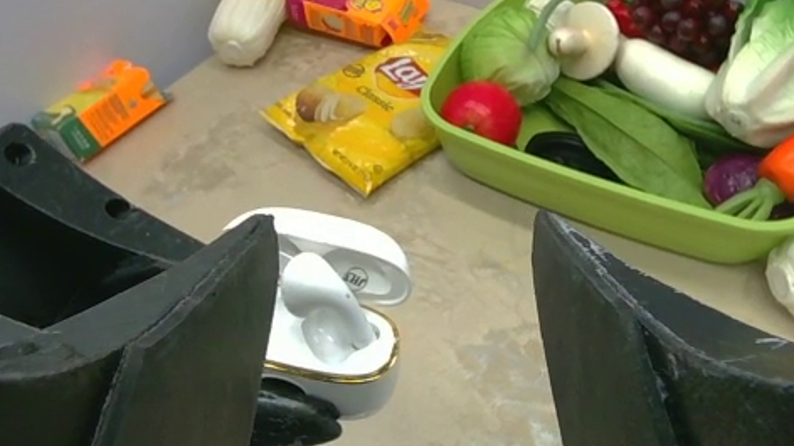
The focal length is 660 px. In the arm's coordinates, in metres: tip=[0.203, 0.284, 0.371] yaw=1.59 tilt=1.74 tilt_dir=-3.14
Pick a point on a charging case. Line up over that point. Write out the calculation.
Charging case: at (364, 254)
Where the gripper would land: (414, 298)
Gap right in the image ~ -0.011 m
Gap up in the image ~ 0.007 m
Image right, in the arm's axes = (cos(yaw), sin(yaw)) = (cos(1.59), sin(1.59)) = (-0.019, 1.000)
Image up, in the arm's axes = (-sin(yaw), cos(yaw)) = (-1.000, -0.019)
Move = gap right * image right + gap up * image up = -0.011 * (-0.019, 1.000) + 0.007 * (-1.000, -0.019) = (-0.007, -0.011) m
New position = tip + move = (0.203, 0.284) + (-0.007, -0.011) = (0.196, 0.273) m
Distance to move = sqrt((-0.007)**2 + (-0.011)**2) = 0.013 m
Lined up before moving (within 0.02 m)? 0.013 < 0.02, so yes
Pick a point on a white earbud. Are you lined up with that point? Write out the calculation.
White earbud: at (318, 297)
Where the gripper would land: (414, 298)
Gap right in the image ~ -0.022 m
Gap up in the image ~ -0.004 m
Image right, in the arm's axes = (cos(yaw), sin(yaw)) = (cos(1.59), sin(1.59)) = (-0.019, 1.000)
Image up, in the arm's axes = (-sin(yaw), cos(yaw)) = (-1.000, -0.019)
Move = gap right * image right + gap up * image up = -0.022 * (-0.019, 1.000) + (-0.004) * (-1.000, -0.019) = (0.004, -0.022) m
New position = tip + move = (0.203, 0.284) + (0.004, -0.022) = (0.207, 0.262) m
Distance to move = sqrt(0.004**2 + (-0.022)**2) = 0.022 m
Lined up (within 0.02 m)? 0.022 >= 0.02, so no
